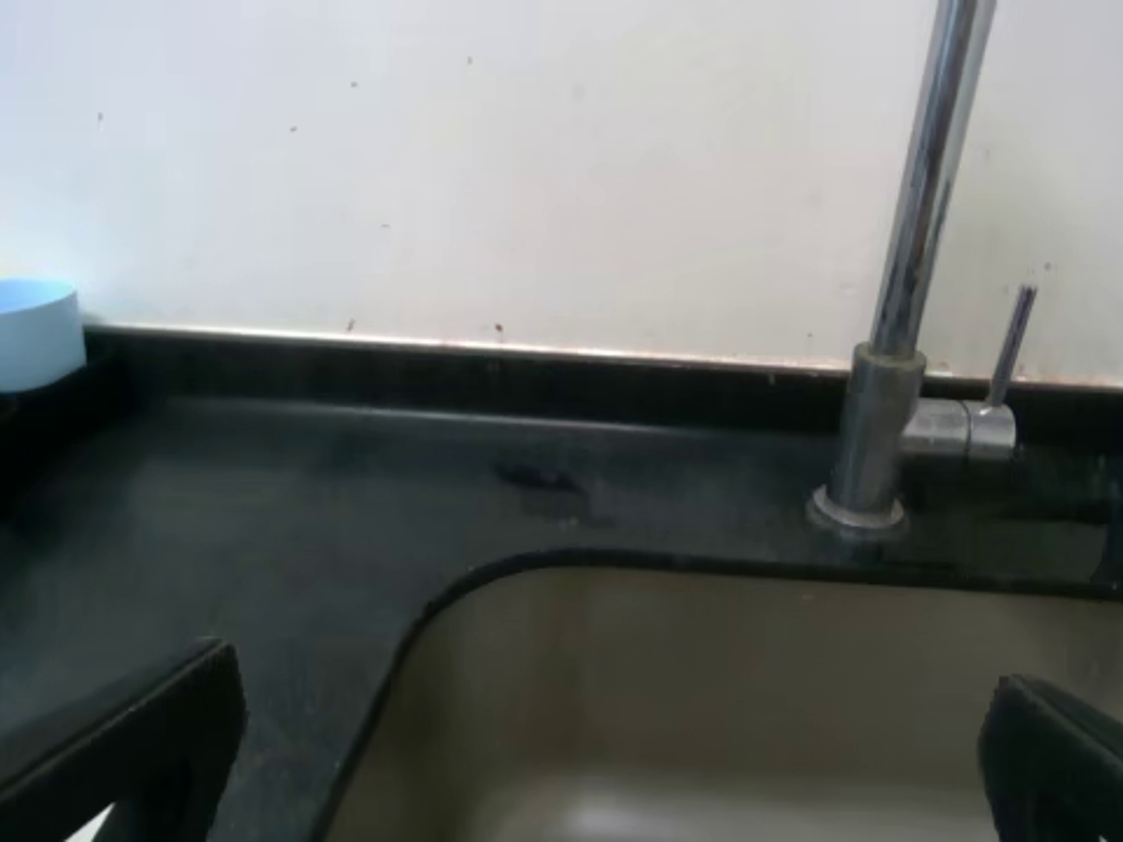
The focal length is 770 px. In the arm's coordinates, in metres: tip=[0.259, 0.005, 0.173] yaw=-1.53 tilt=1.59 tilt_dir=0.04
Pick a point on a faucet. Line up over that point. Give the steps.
Faucet: at (911, 279)
Spot straight below the gripper: below the image
Offset right in the image: about 0.142 m
Offset up in the image: about 0.296 m
Image right, in the arm's axes = (cos(yaw), sin(yaw)) = (cos(-1.53), sin(-1.53)) = (0.041, -0.999)
Image up, in the arm's axes = (-sin(yaw), cos(yaw)) = (0.999, 0.041)
Move = offset right * image right + offset up * image up = 0.142 * (0.041, -0.999) + 0.296 * (0.999, 0.041) = (0.302, -0.130) m
Goal = tip + move = (0.259, 0.005) + (0.302, -0.130) = (0.561, -0.125) m
Length of the move = sqrt(0.302^2 + (-0.130)^2) = 0.329 m
Lined up before the move (within 0.02 m)? 0.329 >= 0.02, so no
